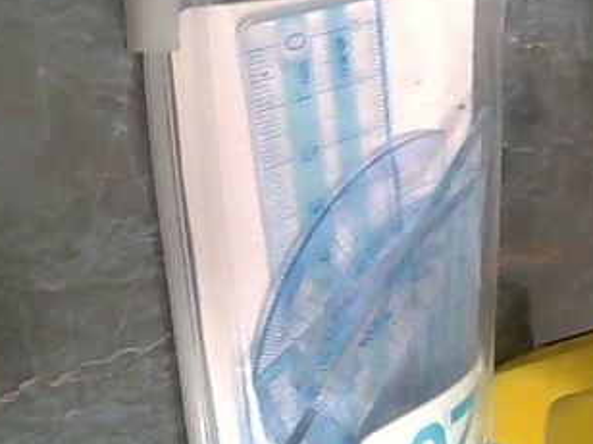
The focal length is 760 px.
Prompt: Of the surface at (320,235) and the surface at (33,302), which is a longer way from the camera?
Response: The surface at (320,235).

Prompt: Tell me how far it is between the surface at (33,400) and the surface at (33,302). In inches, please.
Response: Roughly 0.6 inches.

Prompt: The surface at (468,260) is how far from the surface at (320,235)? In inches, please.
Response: Roughly 2.1 inches.

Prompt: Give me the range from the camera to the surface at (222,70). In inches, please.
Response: Roughly 4.8 inches.

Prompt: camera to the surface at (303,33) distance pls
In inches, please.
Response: Roughly 5.3 inches.

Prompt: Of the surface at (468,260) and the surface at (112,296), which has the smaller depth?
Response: The surface at (112,296).

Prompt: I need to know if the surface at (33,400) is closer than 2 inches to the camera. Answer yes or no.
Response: No.

